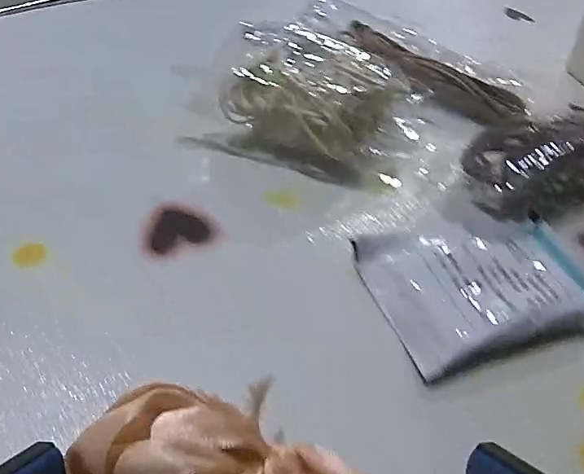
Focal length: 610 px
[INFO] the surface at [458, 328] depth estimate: 21.6cm
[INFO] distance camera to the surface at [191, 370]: 20.0cm
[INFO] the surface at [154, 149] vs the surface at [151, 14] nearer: the surface at [154, 149]
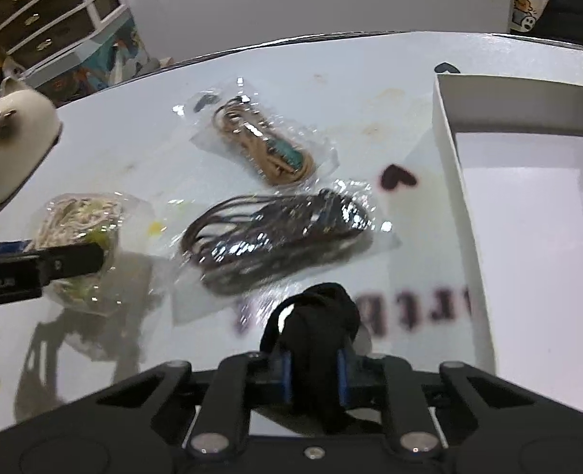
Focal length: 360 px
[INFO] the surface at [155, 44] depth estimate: 98.4cm
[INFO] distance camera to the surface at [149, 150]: 33.8cm
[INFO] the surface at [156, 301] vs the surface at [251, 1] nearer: the surface at [156, 301]
